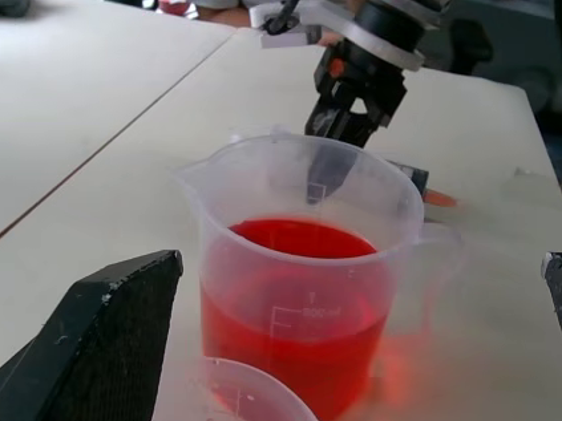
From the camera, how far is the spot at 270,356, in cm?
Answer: Roughly 21.3 cm from the viewpoint.
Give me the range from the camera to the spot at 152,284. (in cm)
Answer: Roughly 8.8 cm from the viewpoint.
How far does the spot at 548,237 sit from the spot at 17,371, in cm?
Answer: Just about 40.6 cm.
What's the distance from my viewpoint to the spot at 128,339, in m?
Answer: 0.076 m or so.
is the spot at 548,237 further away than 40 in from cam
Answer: no
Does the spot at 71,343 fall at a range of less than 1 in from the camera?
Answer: no
